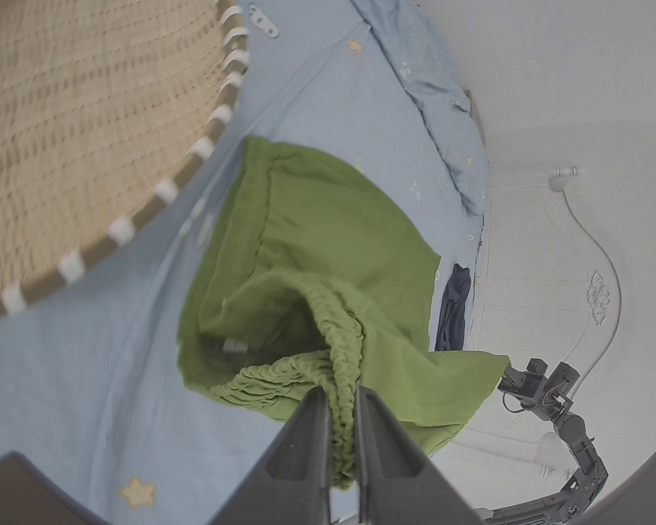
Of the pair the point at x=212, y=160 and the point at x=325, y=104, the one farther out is the point at x=325, y=104.
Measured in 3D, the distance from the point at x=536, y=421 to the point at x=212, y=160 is 46.6 inches.
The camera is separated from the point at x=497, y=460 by 24.0 inches.
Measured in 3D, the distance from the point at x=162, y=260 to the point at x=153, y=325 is 1.9 inches.
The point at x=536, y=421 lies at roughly 23.2 inches from the camera.
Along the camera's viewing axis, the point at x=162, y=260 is 6.2 inches out.
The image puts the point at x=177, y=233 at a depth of 6.5 inches.
